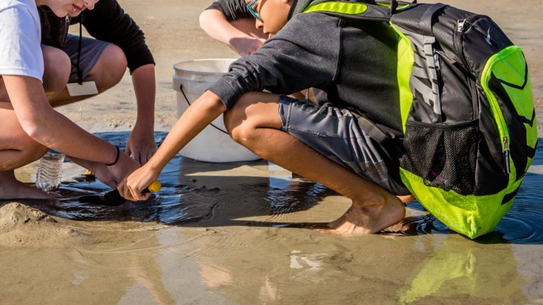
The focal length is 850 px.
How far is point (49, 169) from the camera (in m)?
3.662
